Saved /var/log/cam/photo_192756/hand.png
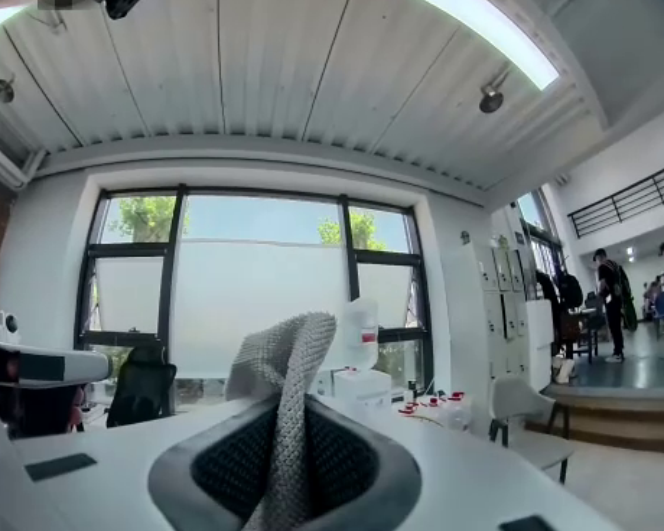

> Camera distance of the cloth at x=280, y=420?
0.08 m
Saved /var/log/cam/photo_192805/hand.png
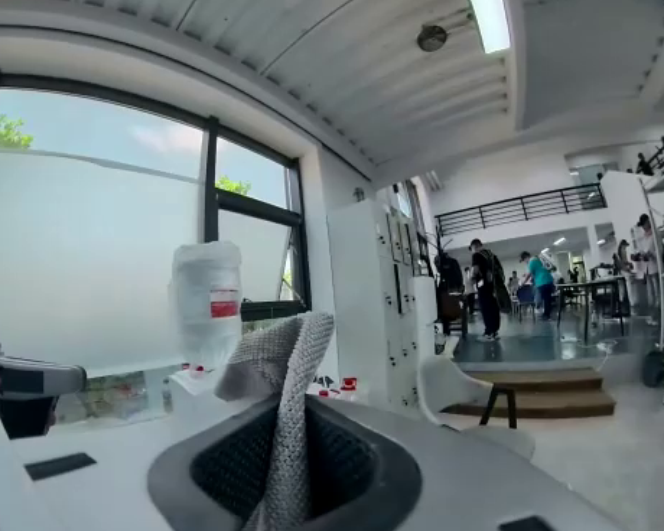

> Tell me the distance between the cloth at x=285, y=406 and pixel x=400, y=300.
1.80 m
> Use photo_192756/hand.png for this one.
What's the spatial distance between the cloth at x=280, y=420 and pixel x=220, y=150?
2.14 m
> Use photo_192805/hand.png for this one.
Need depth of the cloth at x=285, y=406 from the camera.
0.08 m
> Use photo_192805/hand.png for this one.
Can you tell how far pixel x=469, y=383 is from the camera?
0.93 m
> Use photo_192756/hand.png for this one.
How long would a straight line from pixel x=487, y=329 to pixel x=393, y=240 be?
1.37 m
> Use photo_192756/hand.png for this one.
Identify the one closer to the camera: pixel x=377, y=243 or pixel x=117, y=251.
Pixel x=117, y=251
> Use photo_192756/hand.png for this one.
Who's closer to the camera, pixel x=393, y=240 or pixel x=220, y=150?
Pixel x=220, y=150
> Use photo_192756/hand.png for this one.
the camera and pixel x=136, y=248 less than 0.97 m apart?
No
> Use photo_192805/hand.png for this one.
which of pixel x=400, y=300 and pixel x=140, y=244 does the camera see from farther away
Pixel x=400, y=300
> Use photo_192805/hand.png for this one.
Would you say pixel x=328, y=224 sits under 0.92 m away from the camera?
No
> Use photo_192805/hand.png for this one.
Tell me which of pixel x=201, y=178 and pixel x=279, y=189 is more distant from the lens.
Pixel x=279, y=189
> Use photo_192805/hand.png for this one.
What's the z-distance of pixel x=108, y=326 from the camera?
0.74 m
